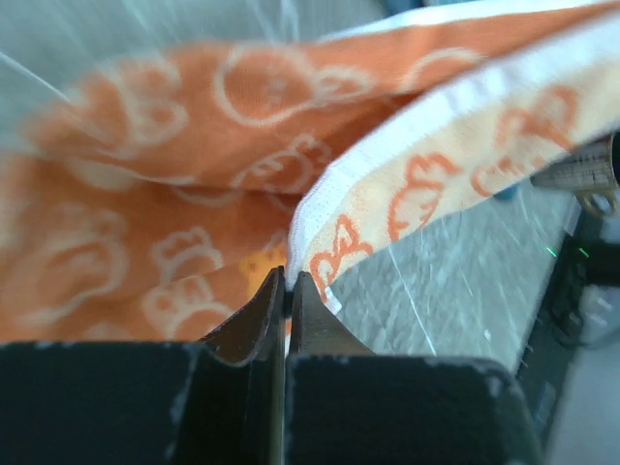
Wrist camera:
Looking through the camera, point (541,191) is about 47 cm away.
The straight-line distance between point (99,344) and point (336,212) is 13 cm.
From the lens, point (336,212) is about 16 cm away.
